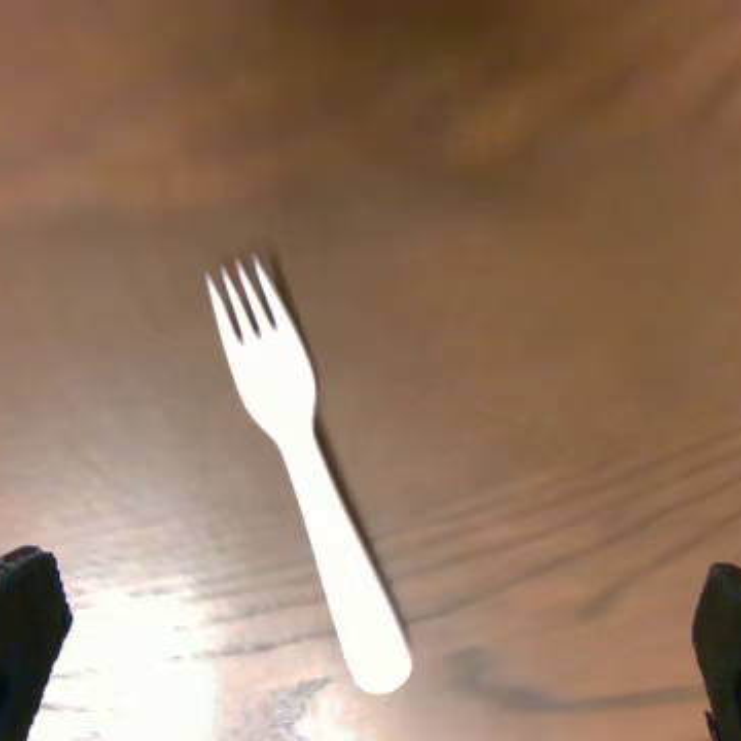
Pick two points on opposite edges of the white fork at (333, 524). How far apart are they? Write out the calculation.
Actual size: about 15.6 cm
Edges: (242, 298), (398, 686)
Apparent size = sqrt((398 - 242)^2 + (686 - 298)^2) = 418 px
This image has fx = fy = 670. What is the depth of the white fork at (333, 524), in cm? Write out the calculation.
Depth = focal length * actual size / apparent size = 670 * 15.6 / 418 = 25.0 cm
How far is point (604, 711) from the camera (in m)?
0.265
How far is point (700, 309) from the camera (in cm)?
24.8
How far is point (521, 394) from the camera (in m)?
0.244
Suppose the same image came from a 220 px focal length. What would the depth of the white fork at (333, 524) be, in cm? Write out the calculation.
Depth = focal length * actual size / apparent size = 220 * 15.6 / 418 = 8.2 cm
